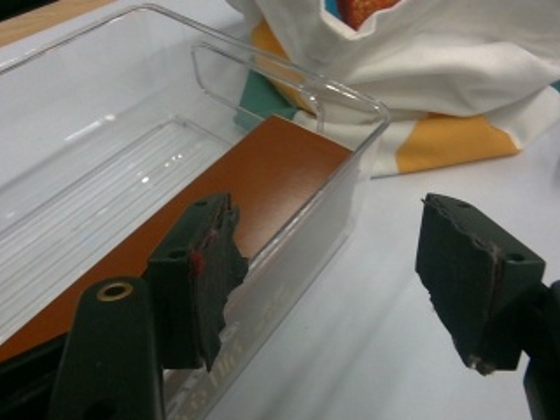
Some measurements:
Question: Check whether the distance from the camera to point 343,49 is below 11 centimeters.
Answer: nope

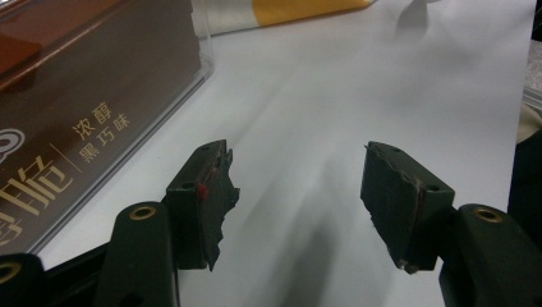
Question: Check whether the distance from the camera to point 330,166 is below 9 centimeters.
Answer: nope

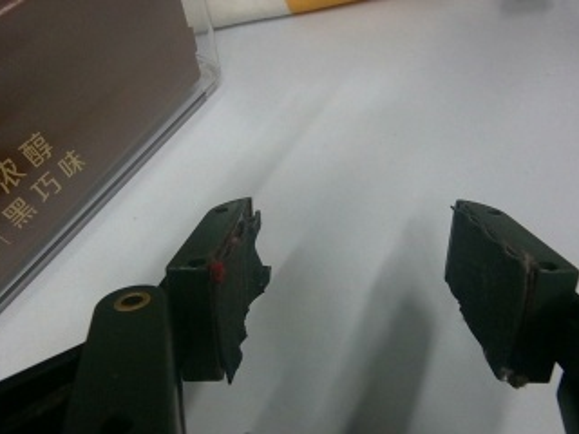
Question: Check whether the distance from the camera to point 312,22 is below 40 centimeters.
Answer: yep

